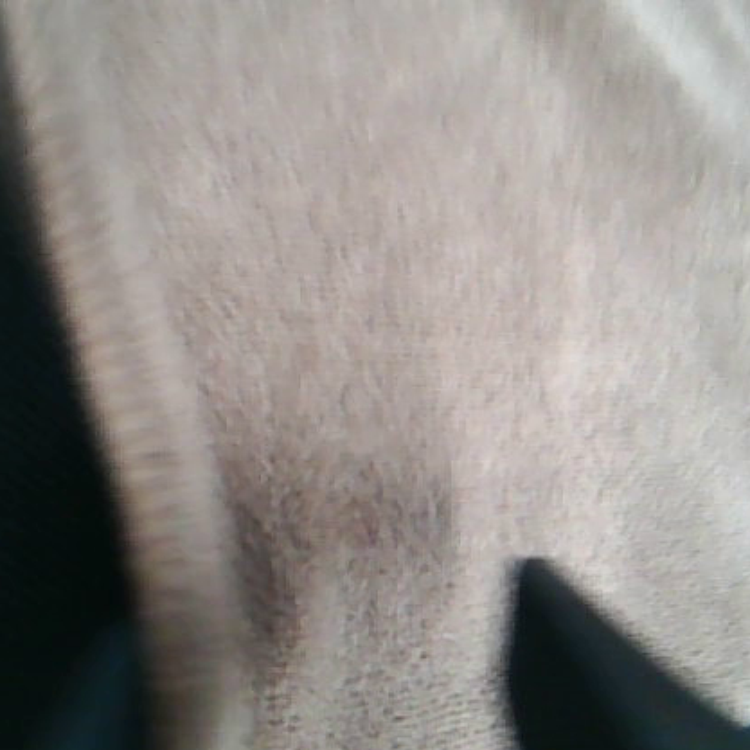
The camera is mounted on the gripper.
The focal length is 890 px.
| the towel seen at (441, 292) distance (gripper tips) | 5.4cm |
